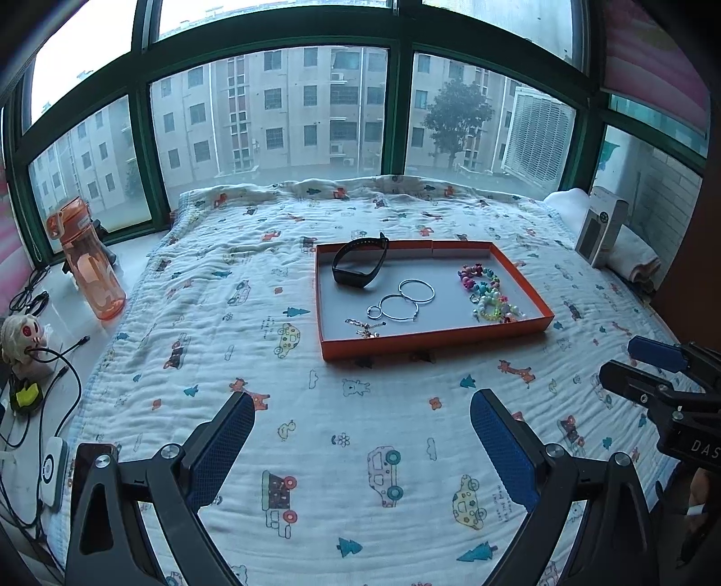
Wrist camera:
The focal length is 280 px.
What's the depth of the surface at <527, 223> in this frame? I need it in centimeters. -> Roughly 57.4 cm.
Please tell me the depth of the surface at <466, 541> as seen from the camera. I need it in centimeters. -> Close to 14.9 cm.
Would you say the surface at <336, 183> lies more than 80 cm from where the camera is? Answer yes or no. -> no
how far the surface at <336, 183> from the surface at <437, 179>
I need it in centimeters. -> About 26.8 cm apart.
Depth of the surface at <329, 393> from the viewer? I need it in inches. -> Approximately 10.1 in.
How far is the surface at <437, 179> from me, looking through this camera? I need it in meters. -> 0.646 m or so.
